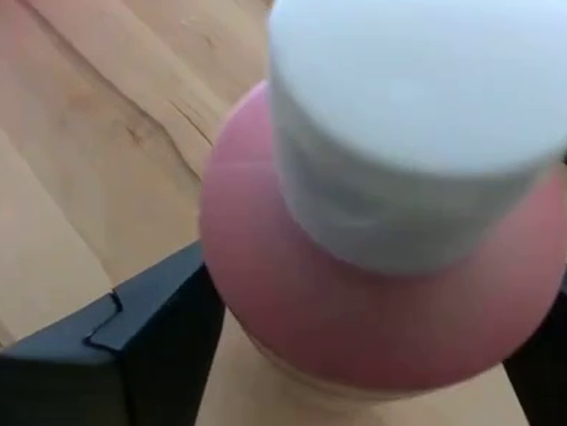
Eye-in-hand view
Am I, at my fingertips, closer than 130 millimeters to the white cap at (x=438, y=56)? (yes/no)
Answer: yes
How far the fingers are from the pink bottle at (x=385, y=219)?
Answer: about 6.5 centimeters
